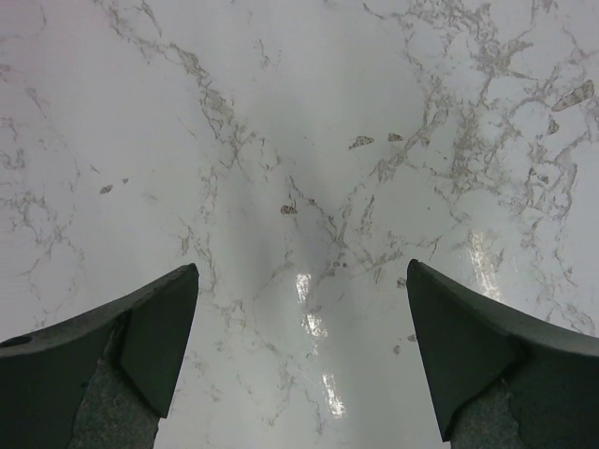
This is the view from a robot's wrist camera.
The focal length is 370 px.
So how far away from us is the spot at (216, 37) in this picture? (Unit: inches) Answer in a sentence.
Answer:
I'd say 9.4 inches.
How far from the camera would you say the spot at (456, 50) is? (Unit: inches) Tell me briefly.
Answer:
Estimated at 8.7 inches.
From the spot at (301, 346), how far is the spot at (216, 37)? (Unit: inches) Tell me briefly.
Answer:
Best guess: 8.2 inches.
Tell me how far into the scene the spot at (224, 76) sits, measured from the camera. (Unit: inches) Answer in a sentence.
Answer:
The camera is 9.4 inches from the spot at (224, 76).
